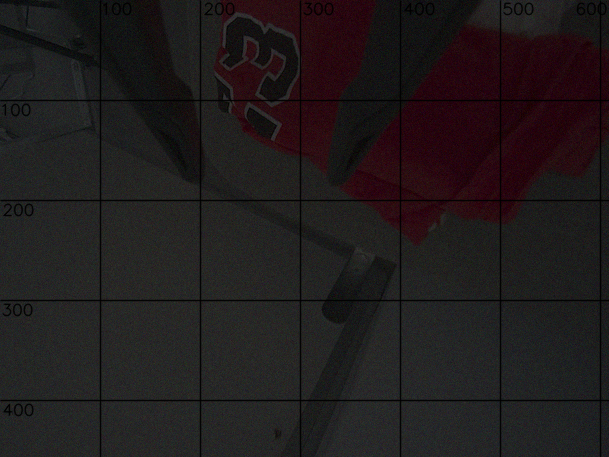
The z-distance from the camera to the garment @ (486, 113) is 7 inches.
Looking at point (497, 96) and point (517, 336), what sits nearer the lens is point (497, 96).
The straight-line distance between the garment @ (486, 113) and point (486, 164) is 1 inch.
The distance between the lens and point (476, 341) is 17 inches.
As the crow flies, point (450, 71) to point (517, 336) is 16 inches.
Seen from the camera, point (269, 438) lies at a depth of 13 inches.
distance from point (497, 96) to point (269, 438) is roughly 14 inches
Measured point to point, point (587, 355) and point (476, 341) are 6 inches apart.
